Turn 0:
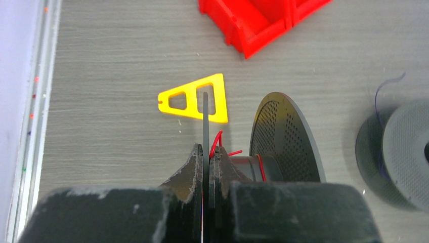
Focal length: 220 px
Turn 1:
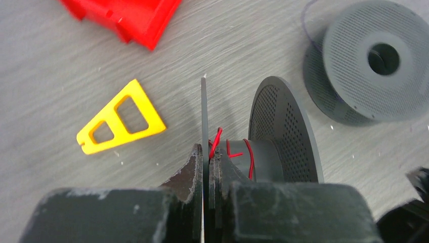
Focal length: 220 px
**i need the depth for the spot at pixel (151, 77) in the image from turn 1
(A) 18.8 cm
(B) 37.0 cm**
B

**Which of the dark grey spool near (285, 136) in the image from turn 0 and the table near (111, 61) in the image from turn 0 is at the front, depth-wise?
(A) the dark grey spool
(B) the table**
A

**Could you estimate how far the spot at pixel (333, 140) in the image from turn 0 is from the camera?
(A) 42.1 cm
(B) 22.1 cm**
A

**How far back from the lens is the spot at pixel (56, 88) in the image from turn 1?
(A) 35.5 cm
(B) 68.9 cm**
A

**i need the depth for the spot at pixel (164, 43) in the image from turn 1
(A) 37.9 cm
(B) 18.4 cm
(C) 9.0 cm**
A

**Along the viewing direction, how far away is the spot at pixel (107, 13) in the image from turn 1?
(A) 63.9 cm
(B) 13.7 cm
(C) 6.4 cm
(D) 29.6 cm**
D

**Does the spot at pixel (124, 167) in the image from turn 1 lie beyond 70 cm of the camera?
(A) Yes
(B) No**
B

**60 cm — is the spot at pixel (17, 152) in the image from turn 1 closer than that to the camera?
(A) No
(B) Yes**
B

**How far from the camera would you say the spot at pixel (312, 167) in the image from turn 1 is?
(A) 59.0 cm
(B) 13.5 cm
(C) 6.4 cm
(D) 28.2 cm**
B

